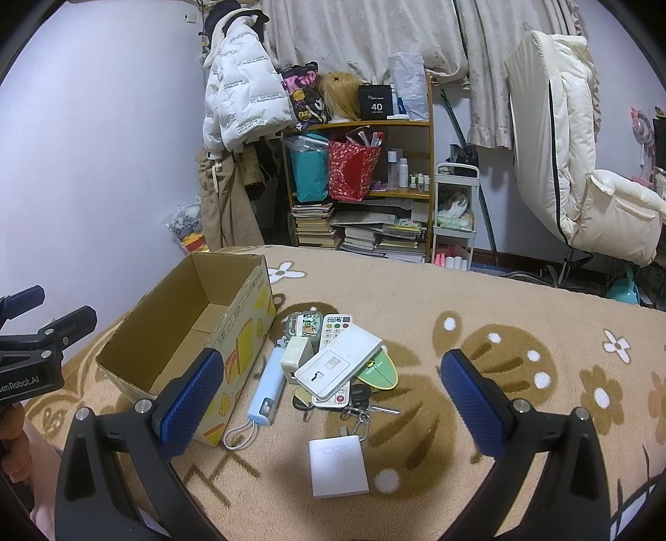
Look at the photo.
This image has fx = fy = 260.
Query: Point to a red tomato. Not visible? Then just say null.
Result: null
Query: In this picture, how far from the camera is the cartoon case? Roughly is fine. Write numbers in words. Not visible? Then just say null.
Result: three hundred sixty millimetres
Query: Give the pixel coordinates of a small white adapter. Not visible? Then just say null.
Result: column 298, row 354
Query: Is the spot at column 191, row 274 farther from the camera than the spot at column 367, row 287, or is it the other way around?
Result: the spot at column 367, row 287
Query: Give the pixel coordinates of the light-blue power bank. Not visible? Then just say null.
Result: column 267, row 387
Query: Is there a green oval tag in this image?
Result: yes
